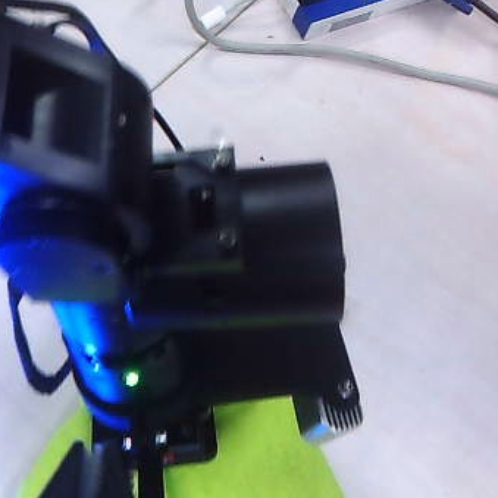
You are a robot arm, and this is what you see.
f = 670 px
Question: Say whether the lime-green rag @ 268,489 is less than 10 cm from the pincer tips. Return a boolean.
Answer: false

